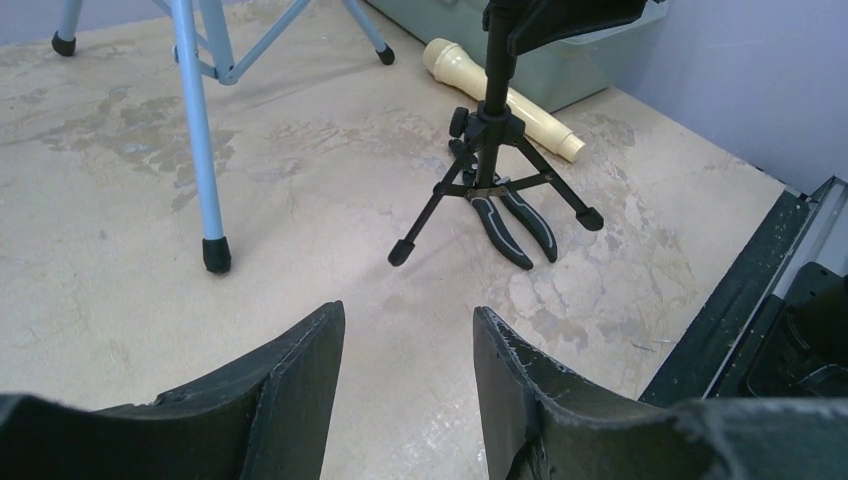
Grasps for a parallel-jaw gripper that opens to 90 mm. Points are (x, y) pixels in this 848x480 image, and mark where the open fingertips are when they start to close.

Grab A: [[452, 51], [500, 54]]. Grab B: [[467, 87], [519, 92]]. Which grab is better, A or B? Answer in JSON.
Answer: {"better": "B", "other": "misses"}

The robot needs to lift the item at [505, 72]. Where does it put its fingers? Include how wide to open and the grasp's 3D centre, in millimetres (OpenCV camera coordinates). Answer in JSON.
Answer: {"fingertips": [[469, 93], [522, 95]], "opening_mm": 36, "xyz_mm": [42, -93, 271]}

